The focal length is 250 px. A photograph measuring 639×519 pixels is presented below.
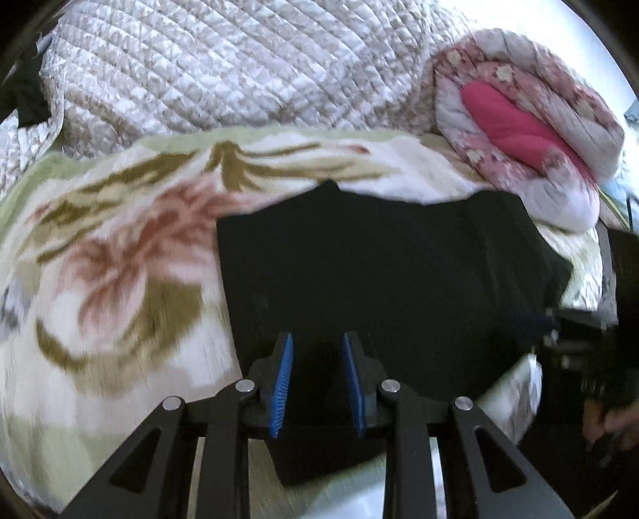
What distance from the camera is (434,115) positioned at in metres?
0.477

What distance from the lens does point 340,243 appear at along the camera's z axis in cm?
18.9

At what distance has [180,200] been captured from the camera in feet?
0.702

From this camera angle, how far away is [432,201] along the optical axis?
28.3 centimetres

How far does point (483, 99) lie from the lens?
1.079 feet

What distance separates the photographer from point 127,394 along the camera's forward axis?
4.04 inches

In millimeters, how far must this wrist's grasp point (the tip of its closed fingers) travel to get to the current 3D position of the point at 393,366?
50

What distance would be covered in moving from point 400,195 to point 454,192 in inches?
4.07

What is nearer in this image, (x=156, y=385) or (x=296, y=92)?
(x=156, y=385)

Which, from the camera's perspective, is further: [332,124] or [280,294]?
[332,124]

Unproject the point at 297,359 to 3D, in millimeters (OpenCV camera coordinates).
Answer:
(-10, 47, 128)

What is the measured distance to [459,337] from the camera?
5.83 inches

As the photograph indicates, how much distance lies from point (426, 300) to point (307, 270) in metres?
0.089

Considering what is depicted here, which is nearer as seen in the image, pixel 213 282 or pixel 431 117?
pixel 213 282

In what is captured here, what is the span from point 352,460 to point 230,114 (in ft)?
1.610

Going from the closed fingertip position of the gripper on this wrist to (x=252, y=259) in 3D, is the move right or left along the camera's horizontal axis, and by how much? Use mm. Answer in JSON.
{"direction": "left", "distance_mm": 45}

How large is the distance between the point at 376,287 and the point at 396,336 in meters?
0.038

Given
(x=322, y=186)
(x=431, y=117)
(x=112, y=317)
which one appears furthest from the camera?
(x=431, y=117)

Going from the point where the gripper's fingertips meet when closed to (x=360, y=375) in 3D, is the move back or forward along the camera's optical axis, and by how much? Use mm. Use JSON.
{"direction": "back", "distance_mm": 46}

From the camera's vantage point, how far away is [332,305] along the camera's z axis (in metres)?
0.153

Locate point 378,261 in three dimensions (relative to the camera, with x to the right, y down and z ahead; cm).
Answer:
(4.8, -1.0, 18.3)

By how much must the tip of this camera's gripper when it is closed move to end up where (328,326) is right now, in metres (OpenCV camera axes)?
(0.008, -0.004, 0.013)

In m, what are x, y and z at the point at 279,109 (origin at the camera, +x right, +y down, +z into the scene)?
(-0.068, -0.303, 0.377)

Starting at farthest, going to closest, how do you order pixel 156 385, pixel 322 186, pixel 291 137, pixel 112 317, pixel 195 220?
pixel 291 137 > pixel 322 186 > pixel 195 220 > pixel 112 317 > pixel 156 385

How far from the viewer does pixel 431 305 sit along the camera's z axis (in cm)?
16.2

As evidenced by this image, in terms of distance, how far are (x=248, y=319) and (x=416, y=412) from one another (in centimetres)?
10.8

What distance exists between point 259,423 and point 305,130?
1.403ft
